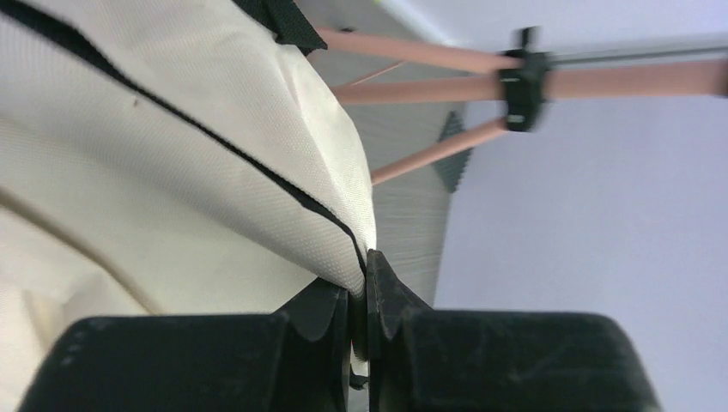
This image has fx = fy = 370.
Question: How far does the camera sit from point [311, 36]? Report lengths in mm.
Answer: 188

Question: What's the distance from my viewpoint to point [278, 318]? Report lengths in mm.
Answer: 34

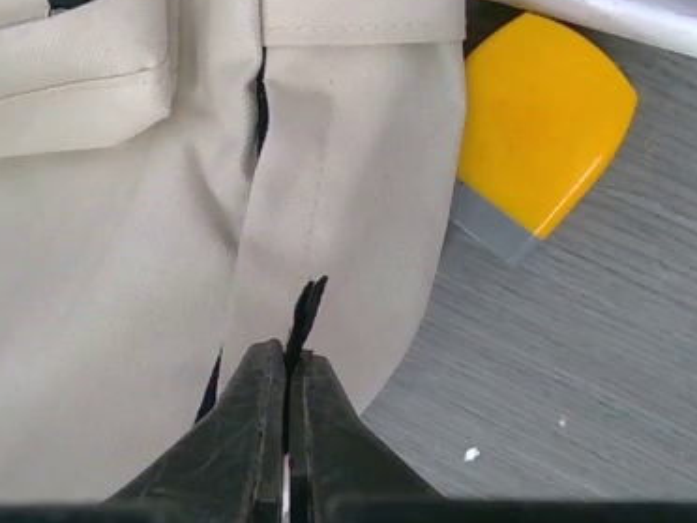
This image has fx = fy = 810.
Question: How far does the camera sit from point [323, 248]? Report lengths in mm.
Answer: 195

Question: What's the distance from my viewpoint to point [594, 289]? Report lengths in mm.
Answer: 224

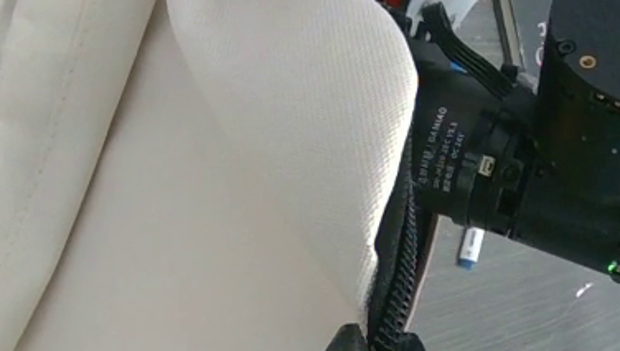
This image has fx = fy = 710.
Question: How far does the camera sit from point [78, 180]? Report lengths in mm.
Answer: 306

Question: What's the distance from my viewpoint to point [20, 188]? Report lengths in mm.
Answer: 307

